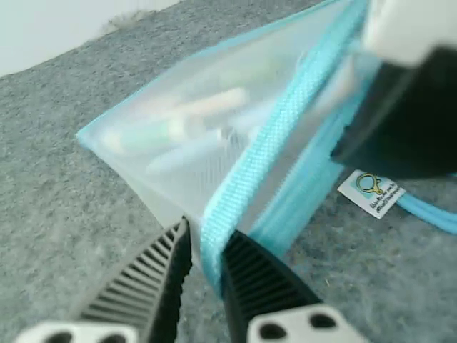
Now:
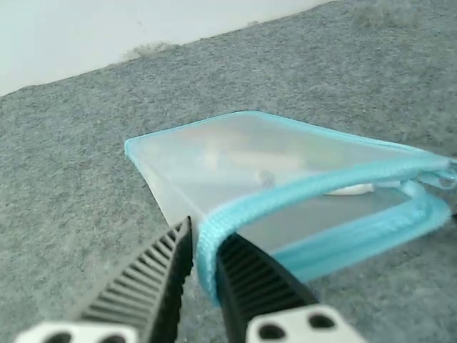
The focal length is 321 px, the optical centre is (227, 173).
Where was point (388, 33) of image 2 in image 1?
out of view
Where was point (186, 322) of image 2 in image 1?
[185, 300]
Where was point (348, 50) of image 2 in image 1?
out of view
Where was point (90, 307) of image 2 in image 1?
on the gripper
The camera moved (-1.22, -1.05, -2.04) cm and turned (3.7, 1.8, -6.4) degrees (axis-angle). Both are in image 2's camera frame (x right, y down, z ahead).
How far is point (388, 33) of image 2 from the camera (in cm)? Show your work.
Same point in image 1: out of view, so can't triangulate
Depth ≈ 31.9 cm
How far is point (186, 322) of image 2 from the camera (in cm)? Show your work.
Same point in image 1: (185, 300)
Lens distortion: small
With the camera's turn undone = (185, 300) rotated by (-3.7, -1.8, 6.4) degrees = (158, 319)
Shift in x = 158 - 186 = -28 px
Pixels from centre = 158 - 227 = -69 px
Depth = (focal length × move right - pixels from centre × move ahead) / shift = (321 × (-1.22) - (-69) × (-2.04)) / (-28) = (-391.62 - 140.76) / (-28) = -532.38 / (-28) = 19.0 cm
